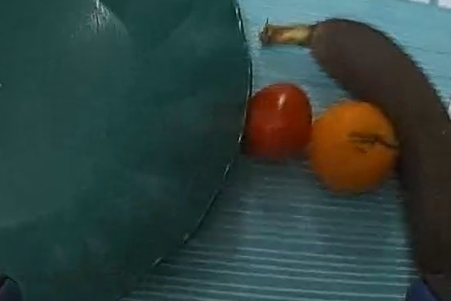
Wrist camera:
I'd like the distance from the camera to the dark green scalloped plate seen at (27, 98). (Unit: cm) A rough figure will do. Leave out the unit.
23
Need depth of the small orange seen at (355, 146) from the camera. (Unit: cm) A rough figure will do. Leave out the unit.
21
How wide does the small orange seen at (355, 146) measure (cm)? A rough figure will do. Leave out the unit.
4
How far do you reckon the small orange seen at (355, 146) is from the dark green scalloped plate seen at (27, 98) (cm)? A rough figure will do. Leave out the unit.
15
